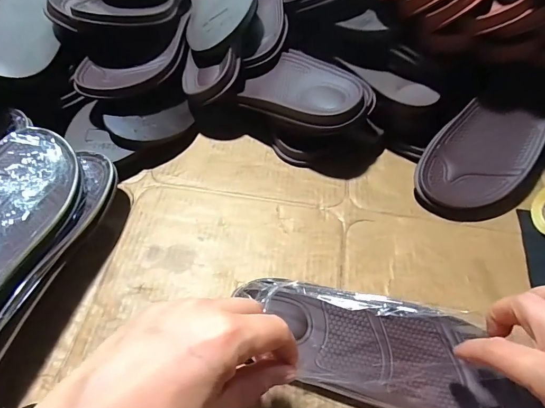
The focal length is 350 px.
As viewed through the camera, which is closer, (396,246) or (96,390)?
(96,390)

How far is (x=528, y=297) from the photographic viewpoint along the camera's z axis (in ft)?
0.73

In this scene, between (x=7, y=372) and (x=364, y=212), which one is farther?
(x=364, y=212)

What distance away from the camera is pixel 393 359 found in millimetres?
300

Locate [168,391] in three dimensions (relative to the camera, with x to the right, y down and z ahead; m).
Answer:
(-0.046, 0.083, 0.148)

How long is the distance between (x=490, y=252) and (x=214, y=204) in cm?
30.0

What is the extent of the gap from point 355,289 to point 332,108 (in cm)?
20.2

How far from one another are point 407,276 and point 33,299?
35.0 cm

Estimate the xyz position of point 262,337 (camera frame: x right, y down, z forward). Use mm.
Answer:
(-5, 69, 176)

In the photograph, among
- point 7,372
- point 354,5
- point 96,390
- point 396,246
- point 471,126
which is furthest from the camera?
point 354,5

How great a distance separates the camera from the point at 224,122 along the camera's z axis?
18.17 inches

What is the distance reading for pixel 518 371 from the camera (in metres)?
0.20

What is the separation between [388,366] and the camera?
295mm

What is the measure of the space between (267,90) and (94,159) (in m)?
0.22

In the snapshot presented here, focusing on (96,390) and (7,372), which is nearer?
(96,390)

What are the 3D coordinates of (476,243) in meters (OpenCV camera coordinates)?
(0.218, 0.043, 0.385)

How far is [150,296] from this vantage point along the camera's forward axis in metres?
0.33

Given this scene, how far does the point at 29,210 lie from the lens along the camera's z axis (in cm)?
30.6

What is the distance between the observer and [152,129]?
41.4cm

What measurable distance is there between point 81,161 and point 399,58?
0.38m

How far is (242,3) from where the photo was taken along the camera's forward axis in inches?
17.63

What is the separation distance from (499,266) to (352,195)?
16.6 centimetres

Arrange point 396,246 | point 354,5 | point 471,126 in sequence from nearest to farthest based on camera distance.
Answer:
point 396,246, point 471,126, point 354,5
